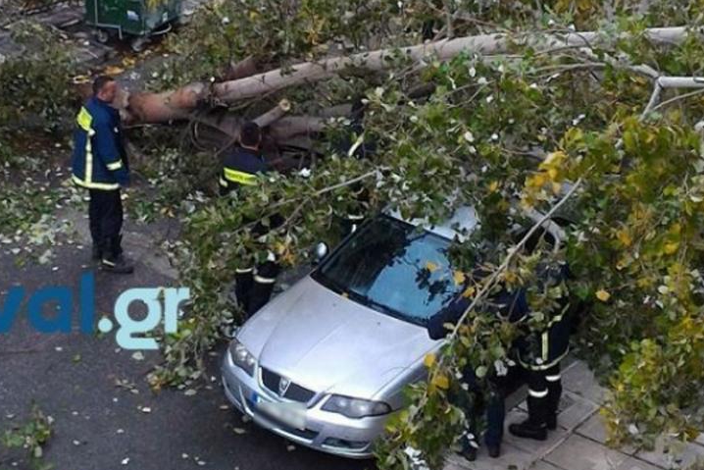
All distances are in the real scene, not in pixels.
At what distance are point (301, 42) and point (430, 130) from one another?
2934 millimetres

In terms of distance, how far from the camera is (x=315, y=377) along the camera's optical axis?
869cm

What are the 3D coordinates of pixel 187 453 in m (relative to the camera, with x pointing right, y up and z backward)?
(-1.01, -1.35, -8.91)

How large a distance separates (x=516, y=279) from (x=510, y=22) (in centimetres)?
333

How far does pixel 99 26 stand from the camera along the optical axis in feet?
47.7

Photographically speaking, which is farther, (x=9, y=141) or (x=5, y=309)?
(x=9, y=141)

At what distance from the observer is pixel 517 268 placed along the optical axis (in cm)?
706

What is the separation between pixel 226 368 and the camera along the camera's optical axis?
911 centimetres

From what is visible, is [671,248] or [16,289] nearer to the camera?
[671,248]

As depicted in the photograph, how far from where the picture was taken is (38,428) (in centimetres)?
884

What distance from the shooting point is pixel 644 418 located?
679 cm

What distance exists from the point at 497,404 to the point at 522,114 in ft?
6.33

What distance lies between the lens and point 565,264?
8265 millimetres

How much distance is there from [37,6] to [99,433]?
7.19 meters

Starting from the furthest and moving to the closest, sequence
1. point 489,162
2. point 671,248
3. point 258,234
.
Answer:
1. point 258,234
2. point 489,162
3. point 671,248

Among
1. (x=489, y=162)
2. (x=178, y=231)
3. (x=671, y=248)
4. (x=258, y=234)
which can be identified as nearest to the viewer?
(x=671, y=248)

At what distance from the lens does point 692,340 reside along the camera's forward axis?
6370mm

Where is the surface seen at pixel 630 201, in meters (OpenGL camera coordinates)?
(1.33, 0.16, -6.96)

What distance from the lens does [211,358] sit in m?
9.91

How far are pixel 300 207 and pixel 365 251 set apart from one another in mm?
1150

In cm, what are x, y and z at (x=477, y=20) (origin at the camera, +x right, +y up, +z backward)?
(86, 147, -999)

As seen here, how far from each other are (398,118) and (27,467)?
3095 millimetres

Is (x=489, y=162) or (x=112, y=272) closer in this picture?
(x=489, y=162)
